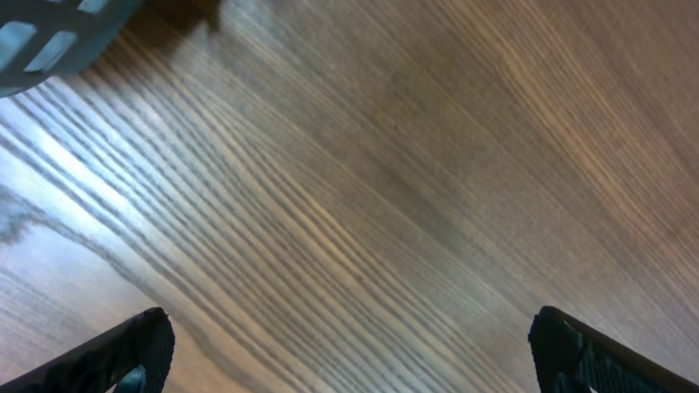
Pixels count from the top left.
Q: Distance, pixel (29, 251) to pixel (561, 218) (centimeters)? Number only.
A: 31.8
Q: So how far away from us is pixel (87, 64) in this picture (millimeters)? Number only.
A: 175
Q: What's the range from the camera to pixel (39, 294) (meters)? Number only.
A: 0.217
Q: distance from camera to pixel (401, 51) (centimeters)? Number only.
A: 19.4
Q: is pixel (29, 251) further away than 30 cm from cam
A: no
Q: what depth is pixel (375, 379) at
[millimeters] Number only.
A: 242
